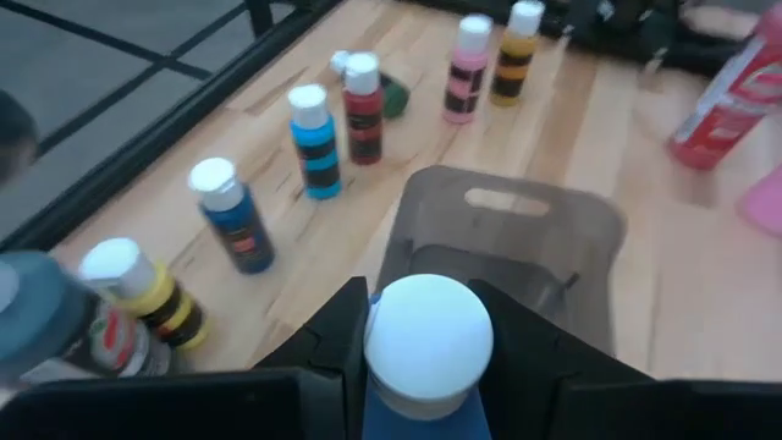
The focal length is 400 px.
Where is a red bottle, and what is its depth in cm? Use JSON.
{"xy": [362, 93], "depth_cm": 31.5}
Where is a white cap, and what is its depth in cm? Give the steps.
Position in the image: (215, 183)
Opposite edges: (203, 160), (228, 209)
Size in the image = √((228 - 203)² + (209 - 160)²) = 55 px
Actual size ≈ 3.3 cm
Depth = focal length × actual size / size in the image = 400 × 3.3 / 55 = 24.0 cm
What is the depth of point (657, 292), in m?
0.308
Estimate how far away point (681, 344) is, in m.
0.285
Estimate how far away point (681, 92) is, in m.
0.453
